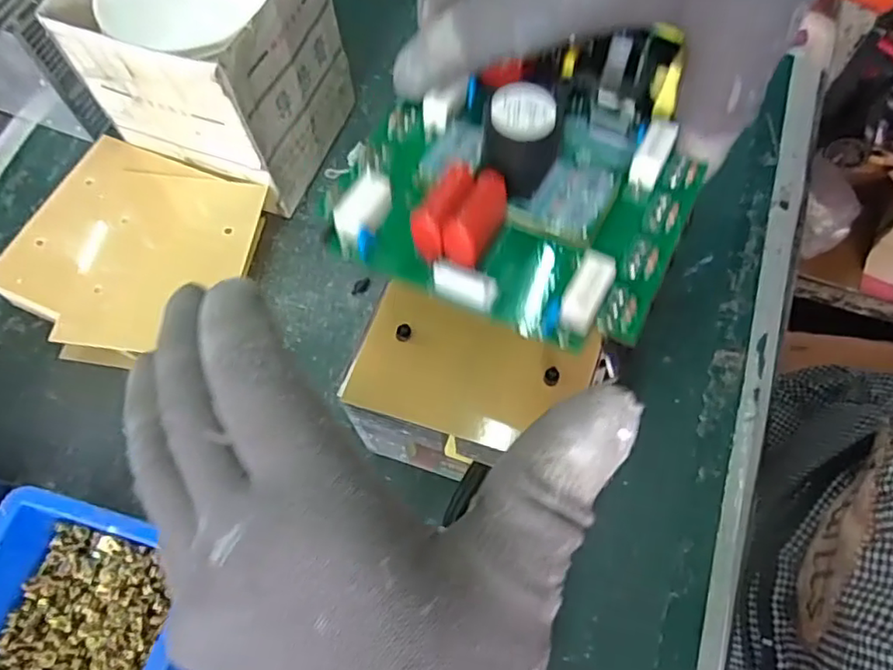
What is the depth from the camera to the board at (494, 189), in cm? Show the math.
Opposite edges: (330, 194), (698, 194)
True size across the view ≈ 12.3 cm
Size in pixels = 698 - 330 = 368 px
Focal length ≈ 600 px
Depth = focal length × true size / size in pixels = 600 × 12.3 / 368 = 20.1 cm
